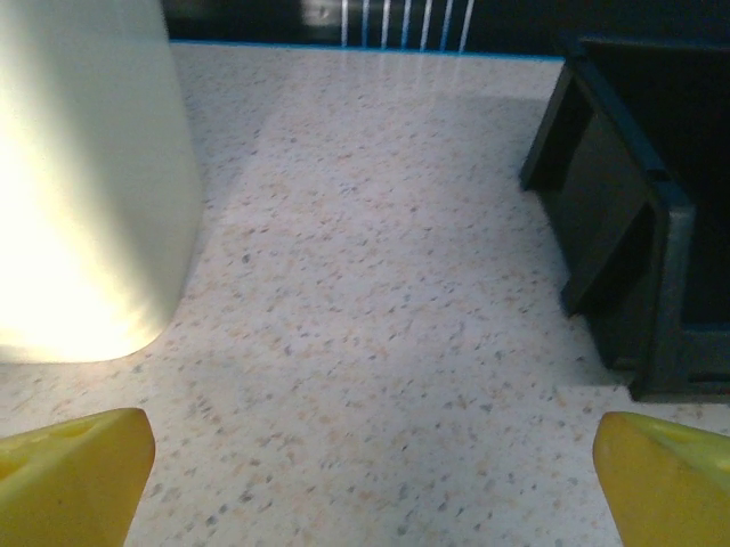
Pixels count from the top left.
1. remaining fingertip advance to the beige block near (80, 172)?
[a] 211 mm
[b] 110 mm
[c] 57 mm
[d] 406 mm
[c] 57 mm
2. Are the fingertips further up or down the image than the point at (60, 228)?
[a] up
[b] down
[b] down
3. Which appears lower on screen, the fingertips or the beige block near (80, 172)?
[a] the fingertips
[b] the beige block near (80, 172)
[a] the fingertips
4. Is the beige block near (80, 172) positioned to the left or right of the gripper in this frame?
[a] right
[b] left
[b] left
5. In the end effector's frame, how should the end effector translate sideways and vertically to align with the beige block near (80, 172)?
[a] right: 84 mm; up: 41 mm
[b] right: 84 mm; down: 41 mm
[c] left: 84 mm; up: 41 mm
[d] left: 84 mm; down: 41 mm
[c] left: 84 mm; up: 41 mm
